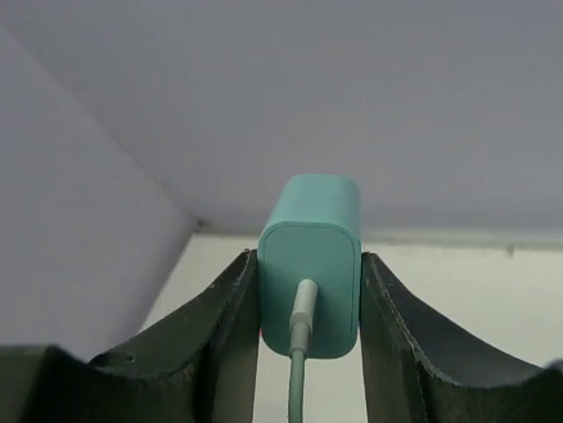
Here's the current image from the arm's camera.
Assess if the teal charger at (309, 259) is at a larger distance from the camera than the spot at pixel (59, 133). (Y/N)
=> N
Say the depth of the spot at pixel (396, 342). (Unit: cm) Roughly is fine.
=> 8 cm.
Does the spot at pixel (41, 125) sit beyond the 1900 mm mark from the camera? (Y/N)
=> N
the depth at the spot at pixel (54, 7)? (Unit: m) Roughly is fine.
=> Maybe 0.71 m.
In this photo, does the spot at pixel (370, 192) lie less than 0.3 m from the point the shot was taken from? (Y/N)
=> N
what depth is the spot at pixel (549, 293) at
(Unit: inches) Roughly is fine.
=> That's 25 in.
